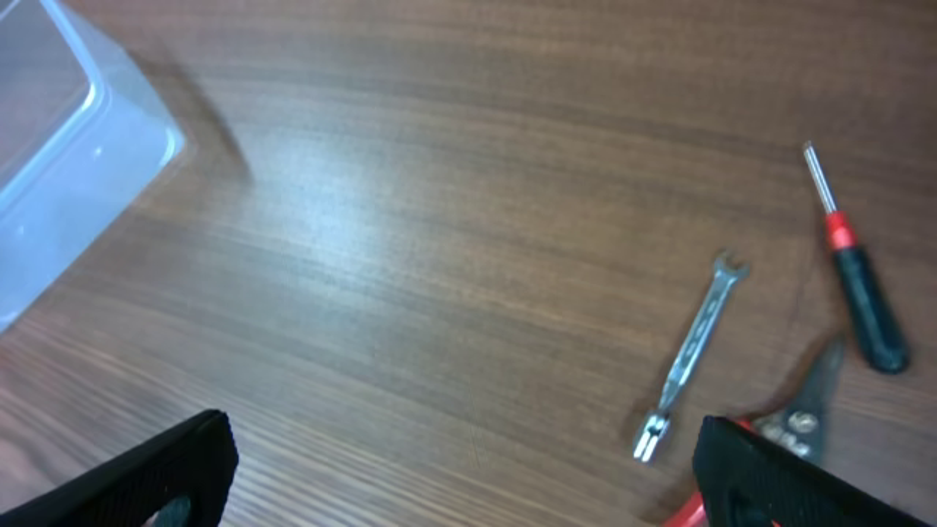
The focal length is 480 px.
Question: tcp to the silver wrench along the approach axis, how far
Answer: About 18.4 centimeters, forward only.

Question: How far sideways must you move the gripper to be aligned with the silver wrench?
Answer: 14.6 centimeters right, approximately.

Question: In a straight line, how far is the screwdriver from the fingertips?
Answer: About 30.2 centimeters from the screwdriver.

